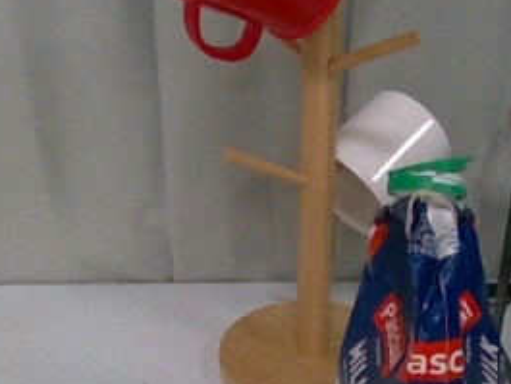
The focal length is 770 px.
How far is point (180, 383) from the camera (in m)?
0.517
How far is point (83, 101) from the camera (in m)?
0.516
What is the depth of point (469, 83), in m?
0.521
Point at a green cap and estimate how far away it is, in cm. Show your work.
Location: (436, 174)
Edge pixels: (388, 177), (461, 177)
Span in the image = 461 - 388 = 73 px
Real span ~ 2.8 cm
Depth = focal length * real span / span in the image = 770 * 2.8 / 73 = 29.5 cm
